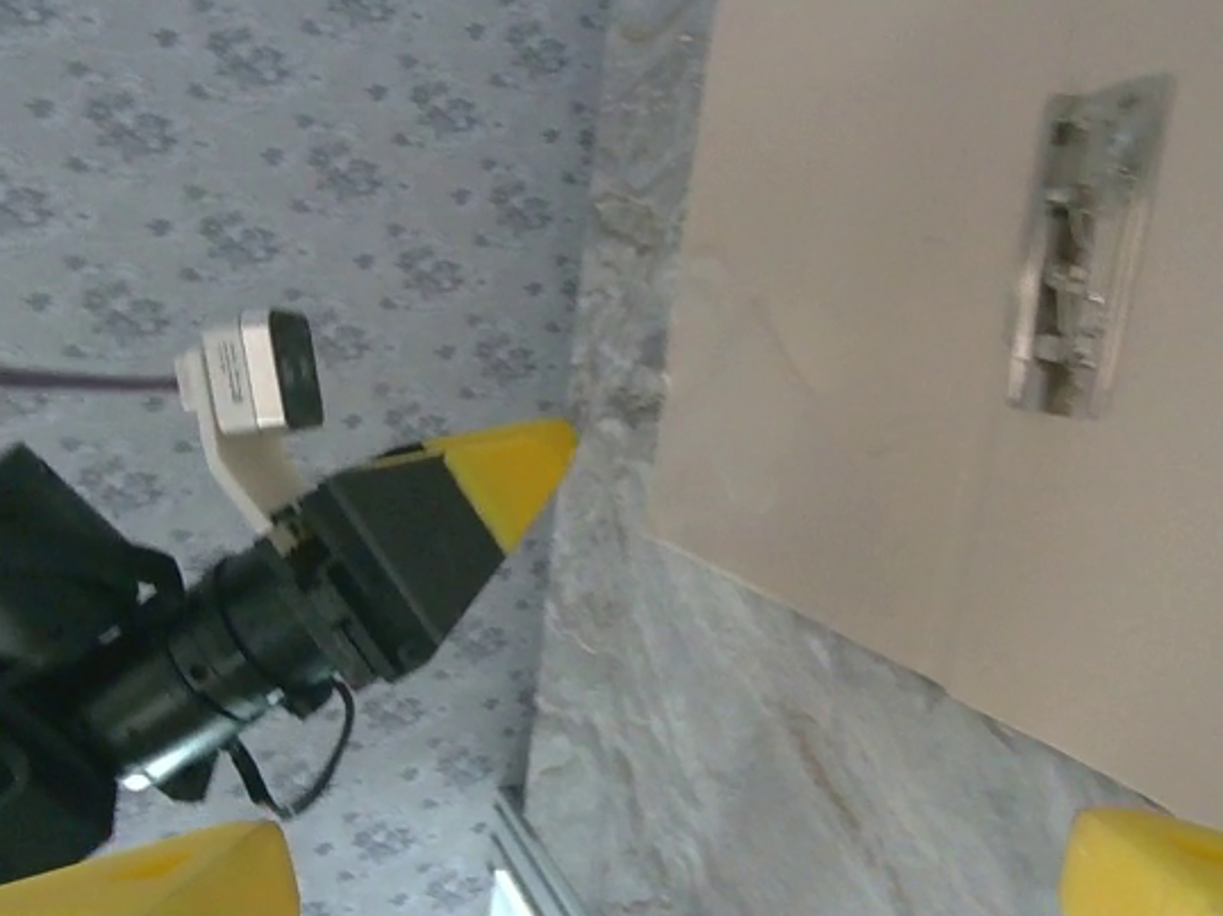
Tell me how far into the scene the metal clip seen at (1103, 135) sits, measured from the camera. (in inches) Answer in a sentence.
From the lens, the metal clip seen at (1103, 135) is about 11 inches away.
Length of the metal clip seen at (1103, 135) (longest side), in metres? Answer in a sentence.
Based on the photo, the length of the metal clip seen at (1103, 135) is estimated at 0.10 metres.
